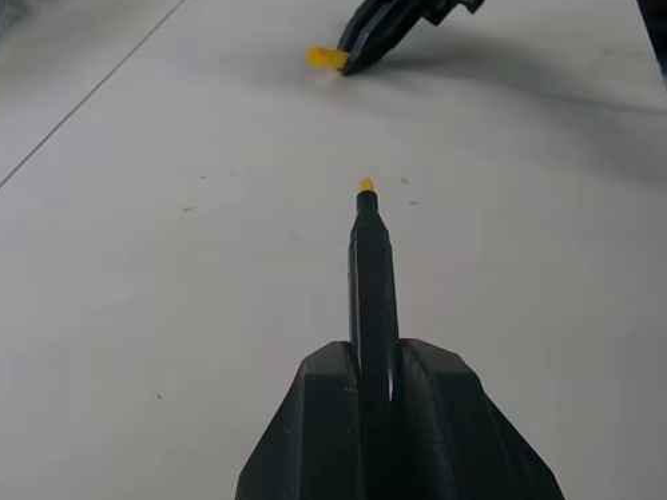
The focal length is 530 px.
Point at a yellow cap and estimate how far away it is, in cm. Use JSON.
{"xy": [324, 58], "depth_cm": 35.9}
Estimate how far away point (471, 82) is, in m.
0.367
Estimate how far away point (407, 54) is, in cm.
38.7
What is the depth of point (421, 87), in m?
0.360
